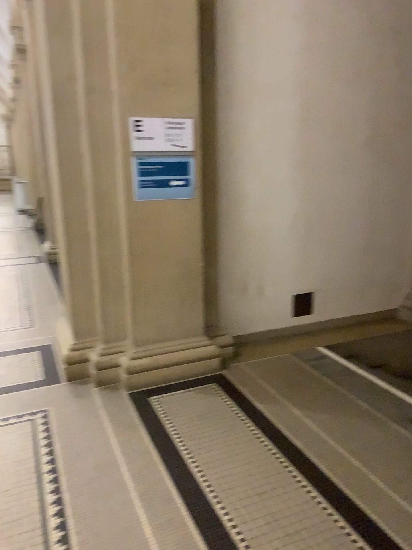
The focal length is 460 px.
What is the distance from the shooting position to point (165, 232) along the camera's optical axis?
3131mm

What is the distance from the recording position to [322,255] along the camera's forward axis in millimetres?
4059

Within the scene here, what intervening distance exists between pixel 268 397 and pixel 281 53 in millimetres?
2553

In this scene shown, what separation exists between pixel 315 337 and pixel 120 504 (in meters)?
2.51

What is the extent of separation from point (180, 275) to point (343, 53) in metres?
2.27

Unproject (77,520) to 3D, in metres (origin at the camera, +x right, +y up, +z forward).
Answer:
(-0.57, -1.09, 2.02)

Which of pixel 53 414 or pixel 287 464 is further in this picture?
pixel 53 414

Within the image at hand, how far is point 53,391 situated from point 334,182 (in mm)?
2812

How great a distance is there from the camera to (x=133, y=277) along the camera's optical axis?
3.12 meters

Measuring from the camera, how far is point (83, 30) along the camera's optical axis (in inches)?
113

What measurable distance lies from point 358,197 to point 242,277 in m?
1.31

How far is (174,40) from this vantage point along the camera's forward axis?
288cm

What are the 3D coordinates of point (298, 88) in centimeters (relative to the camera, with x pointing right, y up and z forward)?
(73, 147, 362)

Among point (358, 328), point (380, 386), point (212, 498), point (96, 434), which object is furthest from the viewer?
point (358, 328)

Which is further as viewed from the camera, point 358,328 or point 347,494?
point 358,328

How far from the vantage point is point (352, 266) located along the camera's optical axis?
166 inches

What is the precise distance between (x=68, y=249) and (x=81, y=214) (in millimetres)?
268

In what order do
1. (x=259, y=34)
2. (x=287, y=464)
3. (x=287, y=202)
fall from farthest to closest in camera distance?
(x=287, y=202), (x=259, y=34), (x=287, y=464)

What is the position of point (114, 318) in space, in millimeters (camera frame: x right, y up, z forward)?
(-671, -321, 3285)

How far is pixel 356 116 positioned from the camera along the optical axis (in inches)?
153

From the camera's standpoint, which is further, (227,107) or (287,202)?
(287,202)

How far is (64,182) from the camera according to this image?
316 centimetres

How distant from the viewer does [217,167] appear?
11.4 ft
